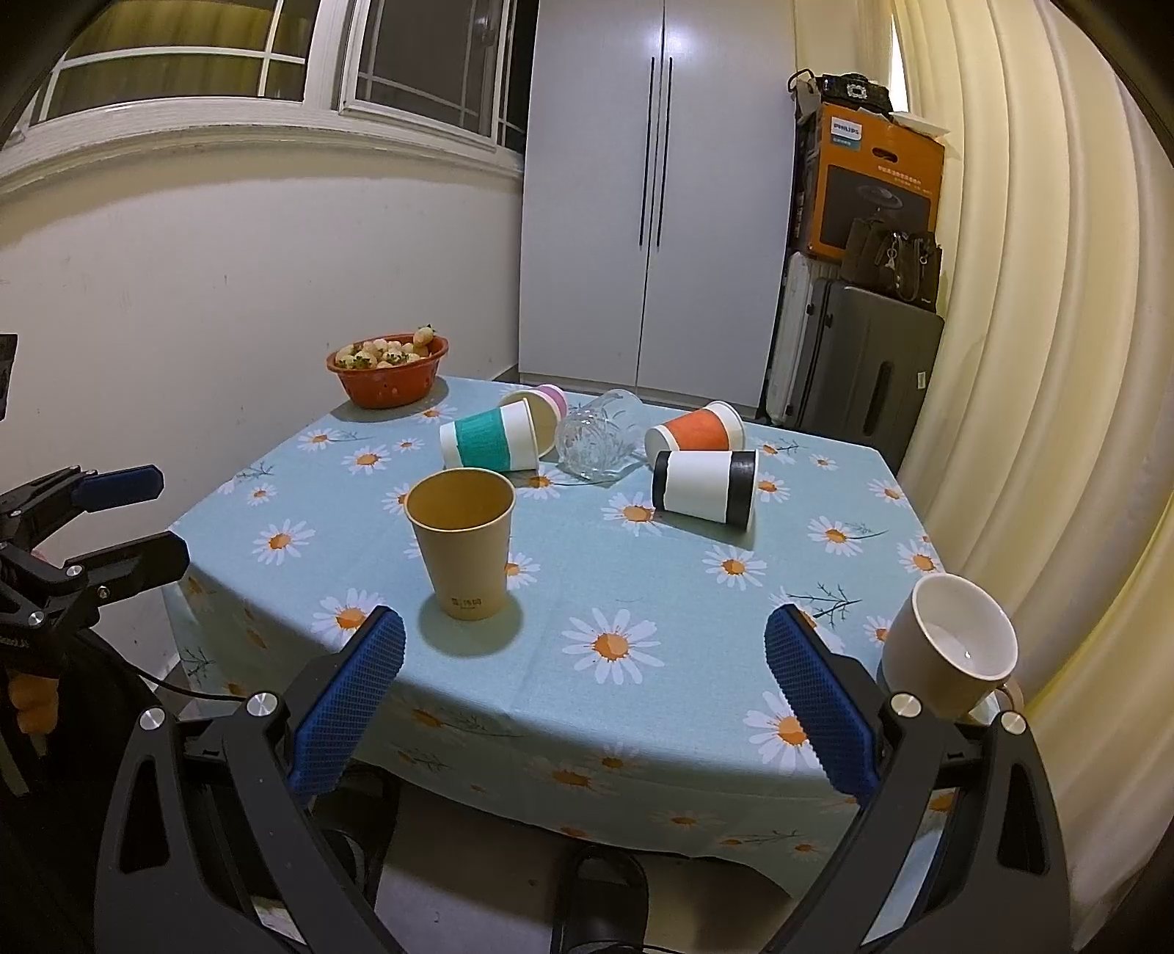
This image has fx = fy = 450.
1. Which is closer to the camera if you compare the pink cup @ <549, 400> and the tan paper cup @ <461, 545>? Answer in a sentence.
Checking the pink cup @ <549, 400> against the tan paper cup @ <461, 545>, the one with less depth is the tan paper cup.
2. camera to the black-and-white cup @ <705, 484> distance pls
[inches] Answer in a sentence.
In camera coordinates, the black-and-white cup @ <705, 484> has a depth of 14.8 inches.
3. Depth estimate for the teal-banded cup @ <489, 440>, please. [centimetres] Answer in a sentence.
From the lens, the teal-banded cup @ <489, 440> is about 42.1 centimetres away.
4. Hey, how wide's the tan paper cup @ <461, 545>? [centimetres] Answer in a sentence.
The physical width of the tan paper cup @ <461, 545> comes out to 5.7 centimetres.
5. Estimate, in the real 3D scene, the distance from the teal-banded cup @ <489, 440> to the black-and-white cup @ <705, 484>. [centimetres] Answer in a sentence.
The segment joining the teal-banded cup @ <489, 440> and the black-and-white cup @ <705, 484> has a length of 20.3 centimetres.
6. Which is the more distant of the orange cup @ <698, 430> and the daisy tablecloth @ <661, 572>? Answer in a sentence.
Of the orange cup @ <698, 430> and the daisy tablecloth @ <661, 572>, the one sitting further away is the orange cup.
